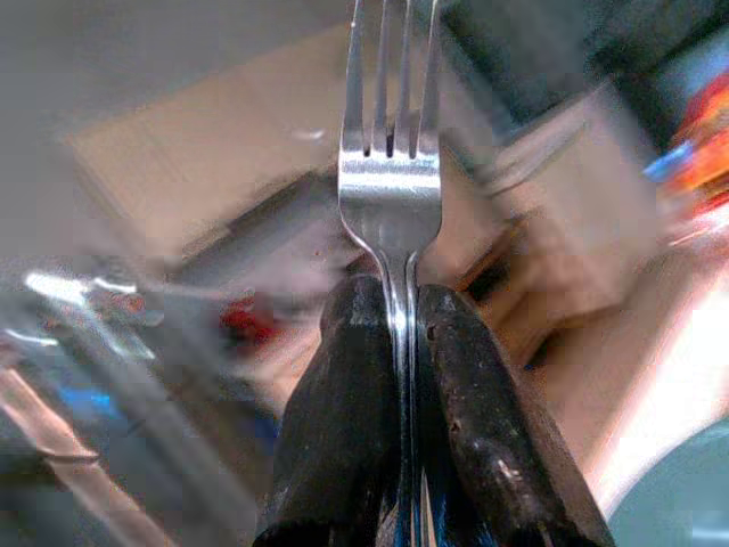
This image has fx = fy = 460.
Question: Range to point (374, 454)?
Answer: About 5.6 centimeters from the camera.

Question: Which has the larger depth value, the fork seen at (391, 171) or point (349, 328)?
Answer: The fork seen at (391, 171) lies farther out.

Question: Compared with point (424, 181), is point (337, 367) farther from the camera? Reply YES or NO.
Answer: NO

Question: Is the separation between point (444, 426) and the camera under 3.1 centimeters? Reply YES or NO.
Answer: NO

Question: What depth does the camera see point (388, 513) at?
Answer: That's 6.3 centimeters.

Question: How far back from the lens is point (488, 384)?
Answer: Its depth is about 6.2 centimeters.

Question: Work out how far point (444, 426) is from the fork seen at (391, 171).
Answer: 6.5 centimeters or so.

